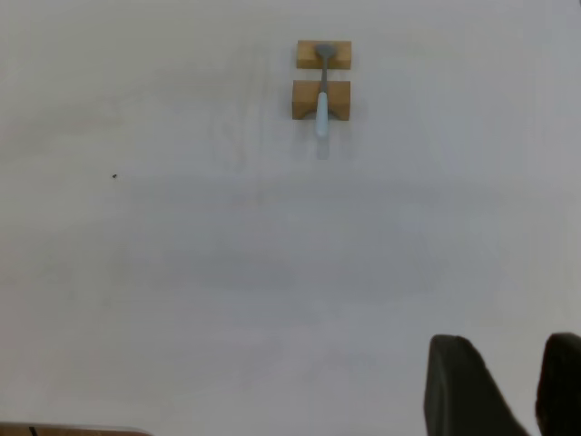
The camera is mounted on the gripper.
(1) I wonder if the point at 216,86 is further away from the camera than the point at 536,291.
(A) No
(B) Yes
Solution: B
(2) What is the depth value of the spoon at 321,95?
(A) 0.569 m
(B) 0.282 m
Solution: A
(3) Roughly how far is the point at 218,15 from the spoon at 321,95 in the actual scene?
(A) 0.191 m
(B) 0.091 m
(C) 0.132 m
(D) 0.062 m
Solution: A
(4) How far is the point at 35,161 from the point at 267,251?
(A) 0.260 m
(B) 0.544 m
(C) 1.136 m
Solution: A
(5) Which is nearer to the camera, would you say: the point at 521,216 or the point at 218,15?
(A) the point at 218,15
(B) the point at 521,216
Solution: B
(6) Where along the depth axis is the point at 555,292, counting from the camera?
(A) 0.356 m
(B) 0.505 m
Solution: B
(7) Let me know whether the point at 35,161 is farther from the camera than 1 m.
(A) No
(B) Yes
Solution: A
(8) Estimate the true distance between the point at 536,291 and the point at 216,86.
(A) 0.698 m
(B) 1.253 m
(C) 2.250 m
(D) 0.388 m
Solution: D
